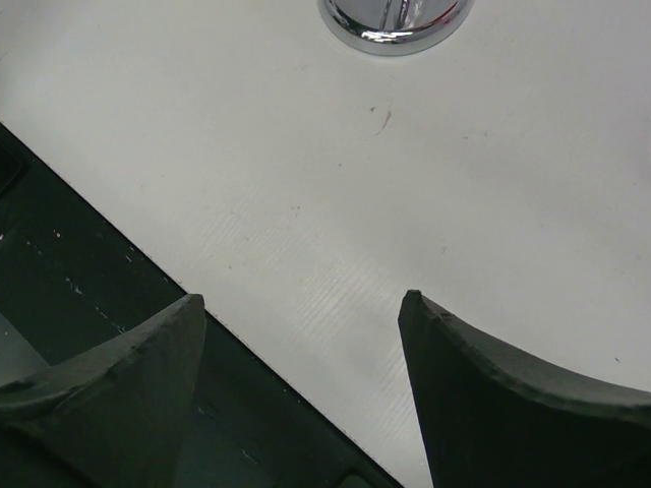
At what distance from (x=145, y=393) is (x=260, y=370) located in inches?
11.29

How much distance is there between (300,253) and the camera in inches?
15.12

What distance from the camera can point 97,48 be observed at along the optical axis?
1.438ft

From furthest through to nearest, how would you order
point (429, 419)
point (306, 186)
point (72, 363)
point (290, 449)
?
point (306, 186) > point (290, 449) > point (429, 419) > point (72, 363)

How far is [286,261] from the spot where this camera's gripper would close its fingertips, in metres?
0.236

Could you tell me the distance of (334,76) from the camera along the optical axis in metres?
0.412

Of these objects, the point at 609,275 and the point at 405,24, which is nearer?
the point at 609,275

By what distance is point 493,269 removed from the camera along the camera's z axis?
0.369m

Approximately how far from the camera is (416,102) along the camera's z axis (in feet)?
1.318

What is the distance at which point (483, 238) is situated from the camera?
14.75 inches

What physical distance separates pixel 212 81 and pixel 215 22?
0.065m

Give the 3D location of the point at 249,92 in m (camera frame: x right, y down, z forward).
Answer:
(-0.073, -0.145, 0.416)

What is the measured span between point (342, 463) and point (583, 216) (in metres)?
0.283

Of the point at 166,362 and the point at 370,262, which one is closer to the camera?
the point at 166,362

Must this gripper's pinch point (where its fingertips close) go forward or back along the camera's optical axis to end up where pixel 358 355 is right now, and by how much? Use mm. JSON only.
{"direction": "forward", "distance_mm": 216}

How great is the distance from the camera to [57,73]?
1.433 ft

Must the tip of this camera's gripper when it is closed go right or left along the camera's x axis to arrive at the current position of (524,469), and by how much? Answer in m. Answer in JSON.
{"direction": "right", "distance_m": 0.038}

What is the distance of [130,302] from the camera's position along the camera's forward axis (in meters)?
0.388

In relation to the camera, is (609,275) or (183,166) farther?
(183,166)

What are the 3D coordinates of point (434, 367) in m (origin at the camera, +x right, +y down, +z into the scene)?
(0.027, 0.031, 0.111)

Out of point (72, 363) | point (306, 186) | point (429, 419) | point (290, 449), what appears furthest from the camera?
point (306, 186)

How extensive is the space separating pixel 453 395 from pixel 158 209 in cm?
36.0

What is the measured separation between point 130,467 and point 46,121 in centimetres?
45.2

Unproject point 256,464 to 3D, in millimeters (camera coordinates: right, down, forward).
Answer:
(-57, 181, 355)

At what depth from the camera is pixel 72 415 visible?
0.063m

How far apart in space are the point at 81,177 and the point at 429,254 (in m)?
0.334

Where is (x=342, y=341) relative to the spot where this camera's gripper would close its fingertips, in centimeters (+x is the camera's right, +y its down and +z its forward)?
(2.2, 6.2, 21.9)
